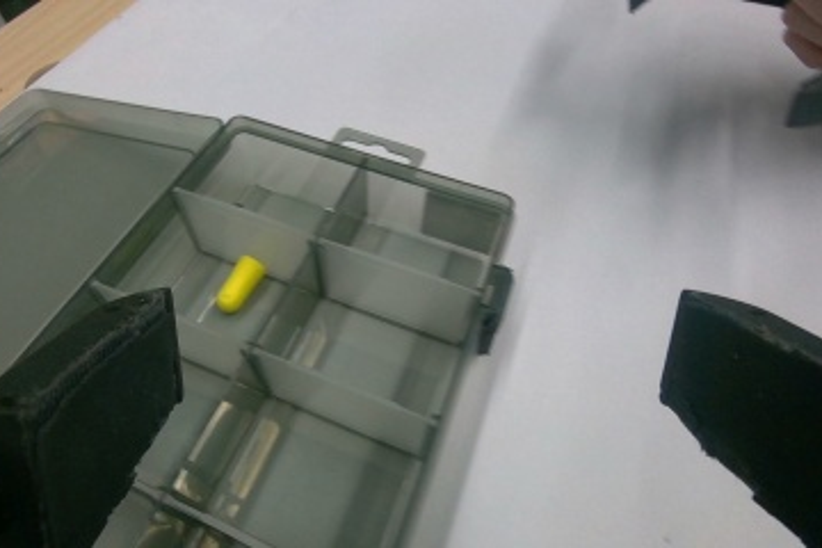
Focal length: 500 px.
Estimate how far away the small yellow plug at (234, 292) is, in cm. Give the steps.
Real size ~ 2.5 cm
Edge pixels: (222, 311), (255, 262)
Size in the image = sqrt((255 - 222)**2 + (311 - 262)**2) = 59 px
Distance = focal length * real size / size in the image = 500 * 2.5 / 59 = 21.2 cm
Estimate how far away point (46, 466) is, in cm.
5.5
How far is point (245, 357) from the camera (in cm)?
16.2
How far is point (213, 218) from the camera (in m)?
0.20
